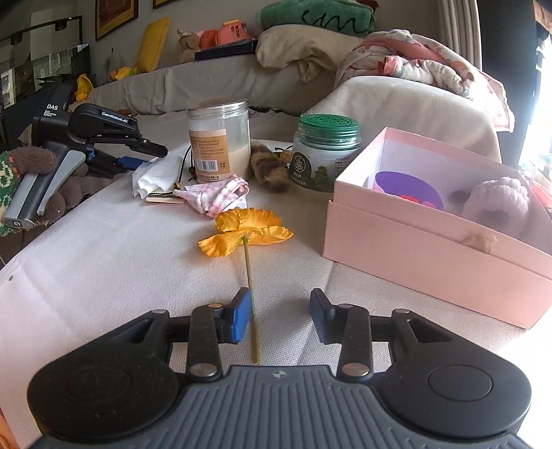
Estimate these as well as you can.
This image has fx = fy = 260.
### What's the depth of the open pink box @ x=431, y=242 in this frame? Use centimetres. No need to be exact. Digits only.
15

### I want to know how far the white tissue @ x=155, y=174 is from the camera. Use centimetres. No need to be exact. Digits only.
30

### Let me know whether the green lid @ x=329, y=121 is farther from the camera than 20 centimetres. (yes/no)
yes

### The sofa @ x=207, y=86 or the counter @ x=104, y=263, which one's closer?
counter

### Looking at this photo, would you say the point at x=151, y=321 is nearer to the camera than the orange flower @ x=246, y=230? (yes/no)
yes

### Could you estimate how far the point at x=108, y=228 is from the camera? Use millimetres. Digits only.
246

